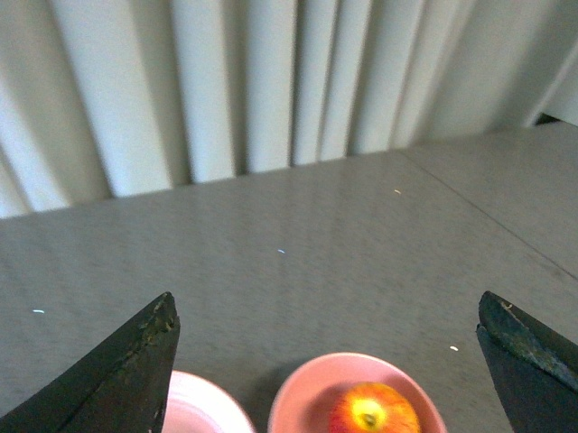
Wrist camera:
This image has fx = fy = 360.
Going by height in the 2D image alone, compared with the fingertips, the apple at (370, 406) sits lower.
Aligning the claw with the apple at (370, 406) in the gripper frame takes 5 cm to the right and 19 cm down.
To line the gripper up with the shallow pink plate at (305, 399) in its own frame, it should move 1 cm to the right and 21 cm down.
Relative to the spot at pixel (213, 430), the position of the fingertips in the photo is higher.
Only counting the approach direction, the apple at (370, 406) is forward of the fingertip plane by 9 cm.
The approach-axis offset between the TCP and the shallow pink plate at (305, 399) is 11 cm.
